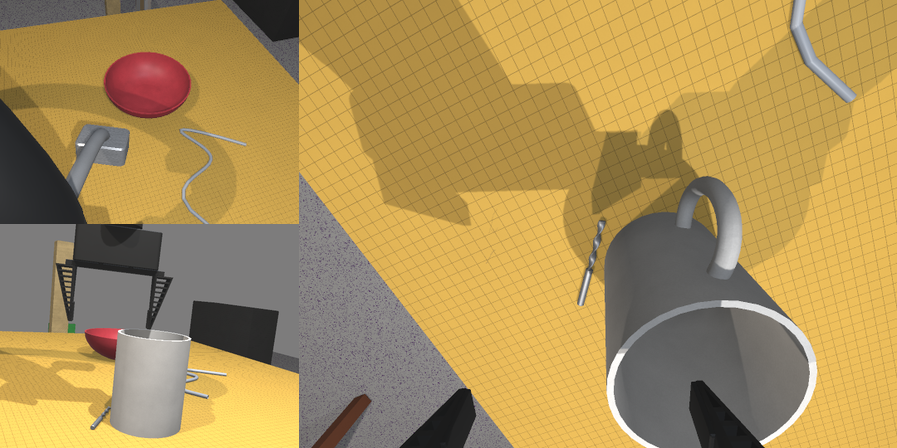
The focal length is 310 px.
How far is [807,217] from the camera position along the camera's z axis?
22.1 centimetres

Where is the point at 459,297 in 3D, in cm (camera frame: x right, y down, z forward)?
(-11.1, 5.9, 24.6)

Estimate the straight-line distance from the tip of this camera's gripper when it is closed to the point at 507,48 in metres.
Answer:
0.193

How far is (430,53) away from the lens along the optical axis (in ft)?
0.617

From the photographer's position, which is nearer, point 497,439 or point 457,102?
point 457,102

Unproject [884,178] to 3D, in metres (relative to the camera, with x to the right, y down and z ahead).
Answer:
(0.195, -0.031, 0.211)

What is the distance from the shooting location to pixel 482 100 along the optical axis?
0.646ft

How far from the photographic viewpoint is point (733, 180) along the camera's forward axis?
0.212 metres

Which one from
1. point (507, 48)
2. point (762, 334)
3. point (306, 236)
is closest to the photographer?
point (762, 334)

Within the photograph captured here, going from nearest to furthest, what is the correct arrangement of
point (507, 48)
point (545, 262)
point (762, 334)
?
point (762, 334) → point (507, 48) → point (545, 262)

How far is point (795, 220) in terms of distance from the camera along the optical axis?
0.222 m

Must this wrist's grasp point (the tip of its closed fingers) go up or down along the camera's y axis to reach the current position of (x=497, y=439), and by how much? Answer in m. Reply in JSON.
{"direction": "down", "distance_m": 0.846}

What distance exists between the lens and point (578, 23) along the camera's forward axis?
0.597ft

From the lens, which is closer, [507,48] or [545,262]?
[507,48]

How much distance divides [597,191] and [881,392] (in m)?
0.313

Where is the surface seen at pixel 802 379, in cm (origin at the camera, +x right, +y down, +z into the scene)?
(8.8, 6.7, 13.3)

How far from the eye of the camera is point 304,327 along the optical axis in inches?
44.16

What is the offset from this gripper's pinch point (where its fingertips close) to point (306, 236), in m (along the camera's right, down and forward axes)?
(-0.940, -0.029, 0.877)

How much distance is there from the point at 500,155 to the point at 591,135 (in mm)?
63

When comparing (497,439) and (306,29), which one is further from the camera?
(497,439)

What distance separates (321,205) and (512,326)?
107.5cm

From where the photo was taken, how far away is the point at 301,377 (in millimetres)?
1201

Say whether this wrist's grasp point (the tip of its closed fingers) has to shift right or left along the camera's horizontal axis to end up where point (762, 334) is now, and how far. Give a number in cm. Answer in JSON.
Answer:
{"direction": "right", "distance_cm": 9.5}

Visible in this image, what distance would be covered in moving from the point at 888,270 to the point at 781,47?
187 mm

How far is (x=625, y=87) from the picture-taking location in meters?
0.194

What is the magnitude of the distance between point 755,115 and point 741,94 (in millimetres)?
17

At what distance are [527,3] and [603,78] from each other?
0.195ft
